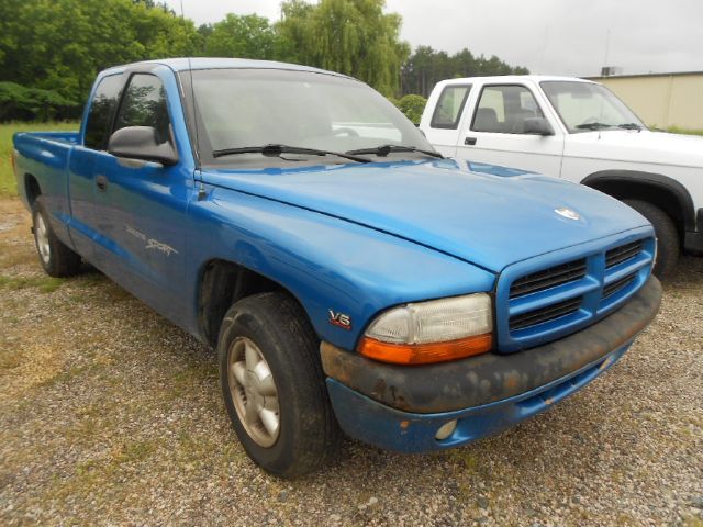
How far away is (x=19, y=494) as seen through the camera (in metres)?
2.13

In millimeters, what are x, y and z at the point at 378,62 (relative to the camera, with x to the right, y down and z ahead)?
(2016, -15102, 38938)

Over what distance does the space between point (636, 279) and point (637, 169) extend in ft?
8.51

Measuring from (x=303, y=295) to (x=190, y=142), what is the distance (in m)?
1.22

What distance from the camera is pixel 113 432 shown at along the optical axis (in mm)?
2547

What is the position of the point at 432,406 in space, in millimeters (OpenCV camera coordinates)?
(251, 445, 1614)

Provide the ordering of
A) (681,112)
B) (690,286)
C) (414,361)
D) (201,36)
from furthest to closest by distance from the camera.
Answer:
(201,36), (681,112), (690,286), (414,361)

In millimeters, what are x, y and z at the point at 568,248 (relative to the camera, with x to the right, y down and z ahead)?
(804, -55, 1925)

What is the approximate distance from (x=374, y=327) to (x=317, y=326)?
25 cm

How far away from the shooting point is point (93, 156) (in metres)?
3.45

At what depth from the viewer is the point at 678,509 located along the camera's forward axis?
81.9 inches

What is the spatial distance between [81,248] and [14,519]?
2.26 meters

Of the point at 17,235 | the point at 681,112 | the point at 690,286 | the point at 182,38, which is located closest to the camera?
the point at 690,286

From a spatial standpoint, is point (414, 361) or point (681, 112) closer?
point (414, 361)

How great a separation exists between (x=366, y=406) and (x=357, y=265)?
1.51 ft

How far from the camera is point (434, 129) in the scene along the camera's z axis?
6141 mm

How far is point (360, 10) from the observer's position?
134 feet

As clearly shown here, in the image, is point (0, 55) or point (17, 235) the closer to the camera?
point (17, 235)

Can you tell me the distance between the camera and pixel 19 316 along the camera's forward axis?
3.99 meters

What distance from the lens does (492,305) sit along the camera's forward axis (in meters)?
1.68

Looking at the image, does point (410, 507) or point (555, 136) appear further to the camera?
point (555, 136)

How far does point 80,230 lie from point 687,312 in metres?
4.72

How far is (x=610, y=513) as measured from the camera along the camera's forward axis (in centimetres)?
205
